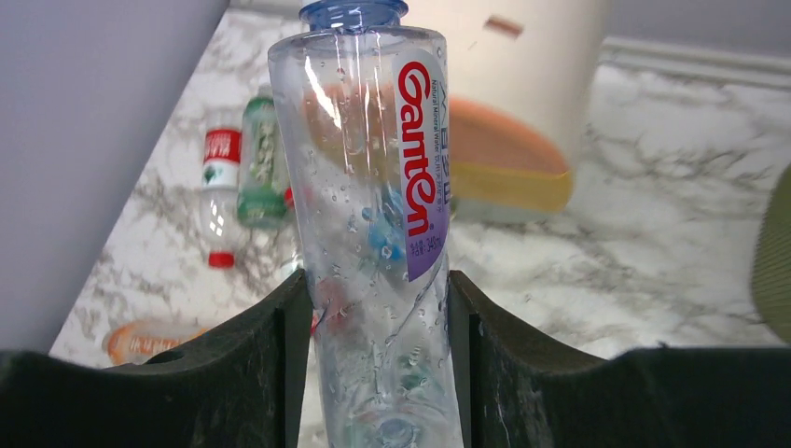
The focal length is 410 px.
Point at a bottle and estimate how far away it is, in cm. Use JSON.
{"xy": [373, 187], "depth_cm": 12.1}
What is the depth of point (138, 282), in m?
0.617
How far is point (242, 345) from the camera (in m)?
0.080
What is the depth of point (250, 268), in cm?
55.6
